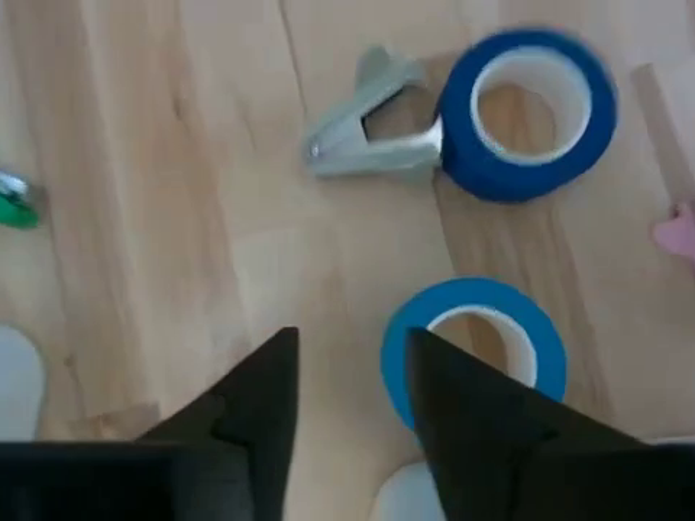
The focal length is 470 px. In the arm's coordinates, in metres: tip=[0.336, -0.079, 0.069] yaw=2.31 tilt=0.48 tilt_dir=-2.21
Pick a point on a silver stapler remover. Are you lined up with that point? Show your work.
Silver stapler remover: at (340, 145)
Going straight down, the gripper lands at: (359, 337)
Error right in the image ≈ -0.006 m
Error up in the image ≈ 0.076 m
Image right, in the arm's axes = (cos(yaw), sin(yaw)) = (cos(2.31), sin(2.31)) = (-0.674, 0.739)
Image up, in the arm's axes = (-sin(yaw), cos(yaw)) = (-0.739, -0.674)
Move = error right · image right + error up · image up = -0.006 · (-0.674, 0.739) + 0.076 · (-0.739, -0.674) = (-0.052, -0.056) m
Target = tip + move = (0.336, -0.079) + (-0.052, -0.056) = (0.284, -0.135) m
Distance to move = √((-0.052)² + (-0.056)²) = 0.076 m
Lined up (within 0.02 m)? 0.076 ≥ 0.02, so no
